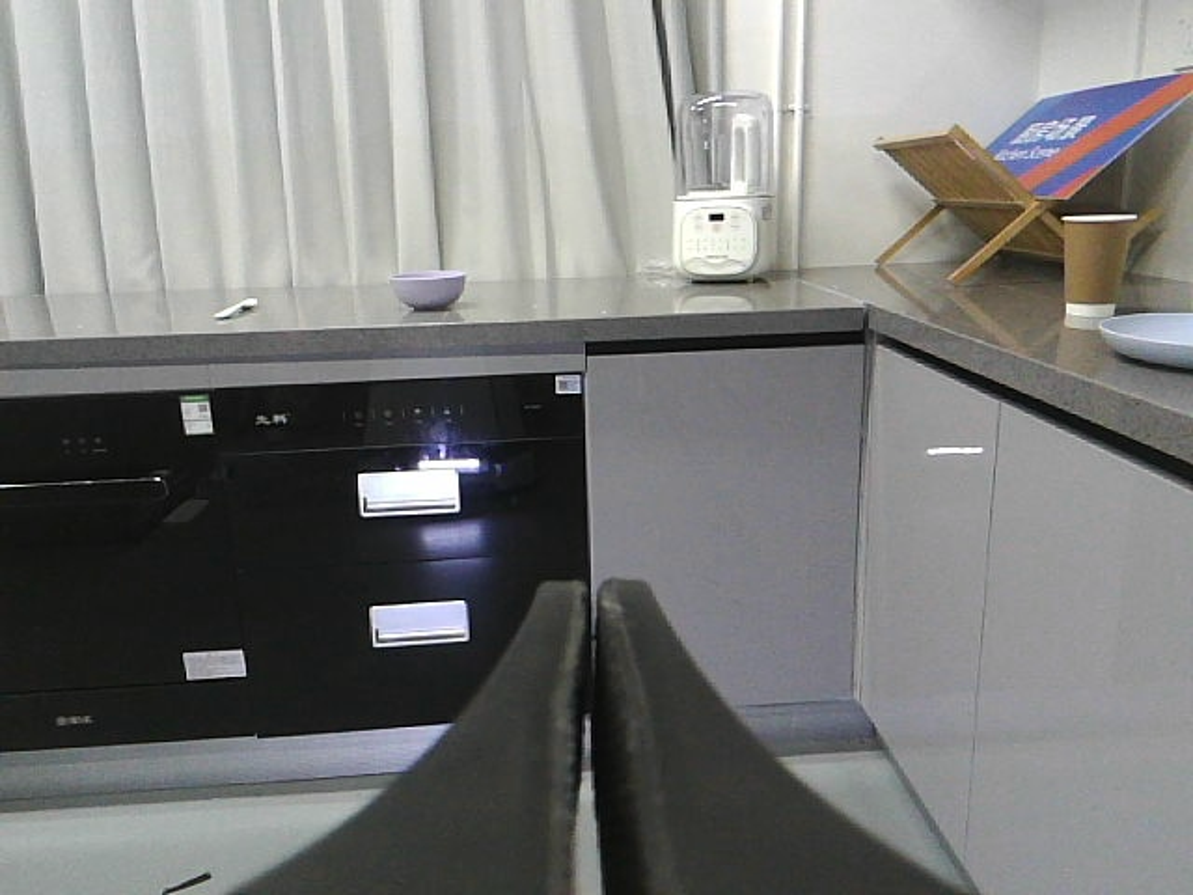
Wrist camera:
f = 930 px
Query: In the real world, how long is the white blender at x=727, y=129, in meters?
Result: around 0.369 m
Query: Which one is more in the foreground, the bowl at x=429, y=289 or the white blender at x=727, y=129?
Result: the bowl
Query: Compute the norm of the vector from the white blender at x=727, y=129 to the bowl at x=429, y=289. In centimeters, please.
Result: around 70.3 cm
